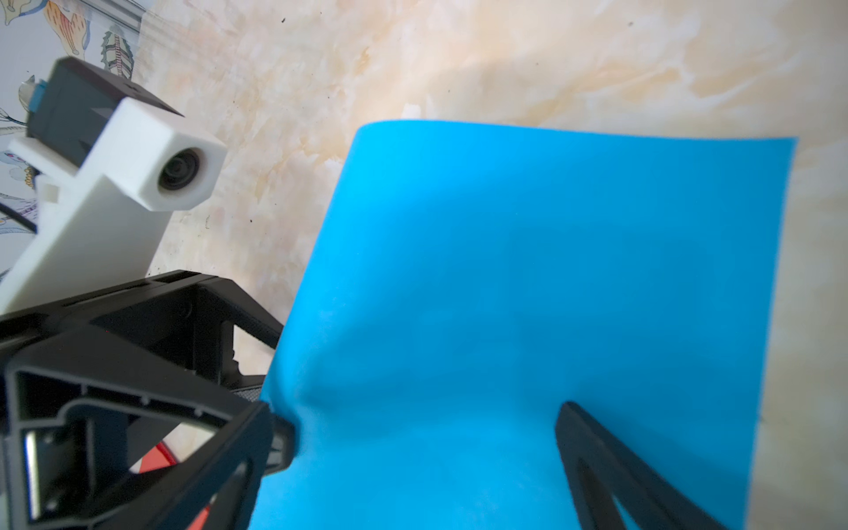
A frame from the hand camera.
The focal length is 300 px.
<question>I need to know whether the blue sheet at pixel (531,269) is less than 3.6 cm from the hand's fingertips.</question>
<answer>no</answer>
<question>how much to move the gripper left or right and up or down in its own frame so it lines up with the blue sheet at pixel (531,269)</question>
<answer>3.9 cm right and 3.9 cm up</answer>
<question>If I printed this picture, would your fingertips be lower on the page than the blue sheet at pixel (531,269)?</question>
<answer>yes</answer>
